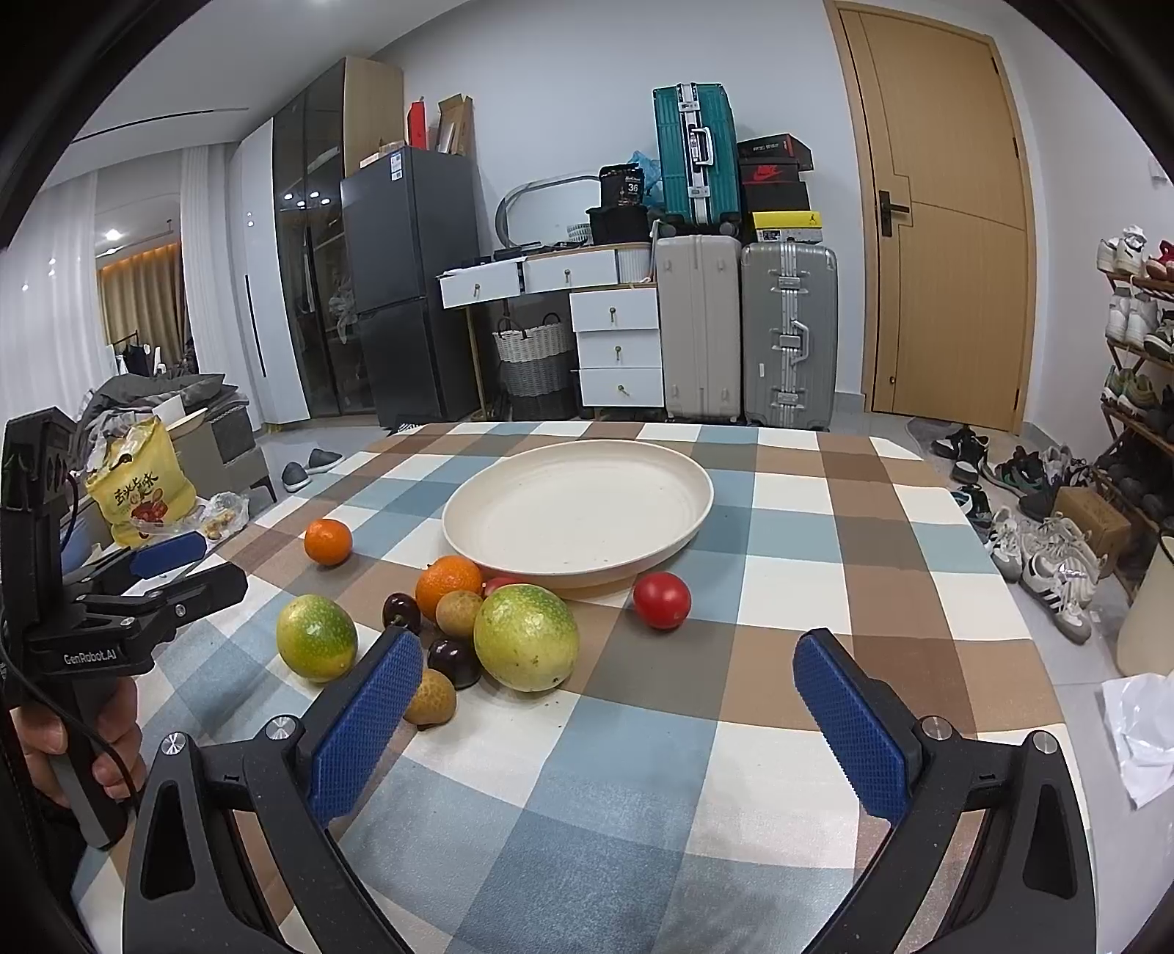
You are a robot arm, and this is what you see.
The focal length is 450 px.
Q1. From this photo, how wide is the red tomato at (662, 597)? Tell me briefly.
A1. Probably around 1.3 inches.

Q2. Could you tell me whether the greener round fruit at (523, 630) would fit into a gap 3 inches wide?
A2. Yes.

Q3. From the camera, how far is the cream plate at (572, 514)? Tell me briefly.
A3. 15.1 inches from the camera.

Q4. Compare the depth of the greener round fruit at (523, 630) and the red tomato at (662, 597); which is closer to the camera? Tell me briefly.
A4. The greener round fruit, by the look of it.

